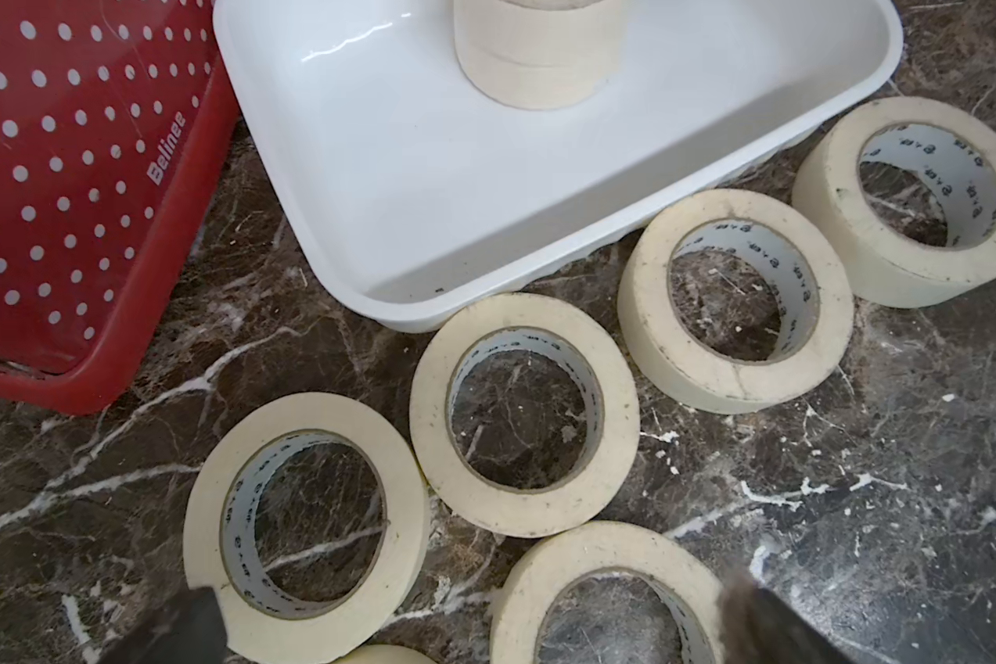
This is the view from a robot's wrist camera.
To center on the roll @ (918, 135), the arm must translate right.
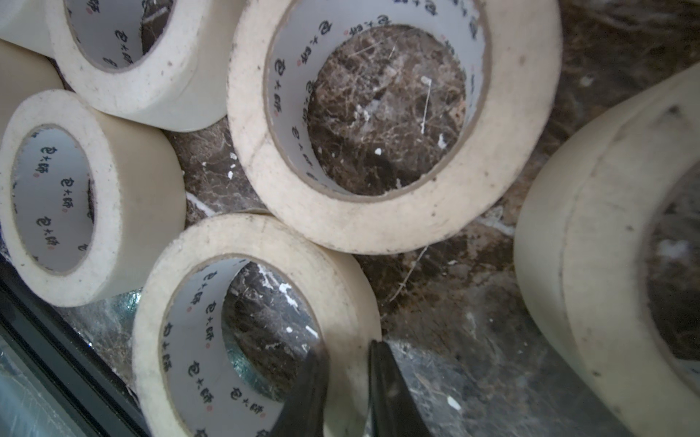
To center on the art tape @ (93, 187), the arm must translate left.
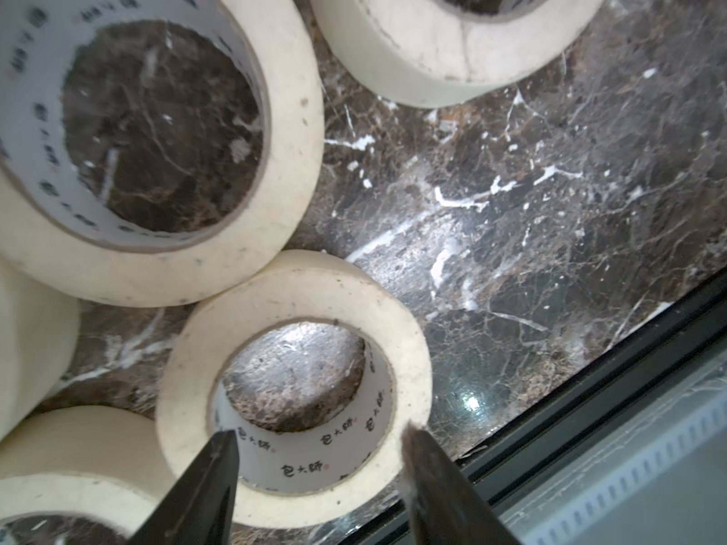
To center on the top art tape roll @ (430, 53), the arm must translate right.
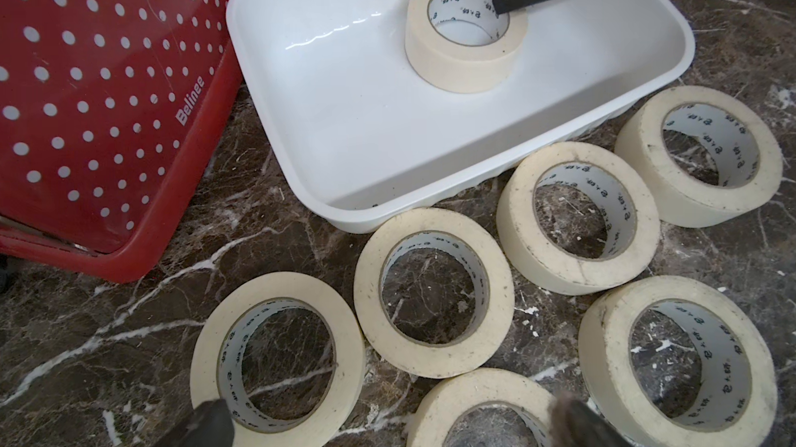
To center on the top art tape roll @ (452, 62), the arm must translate right.
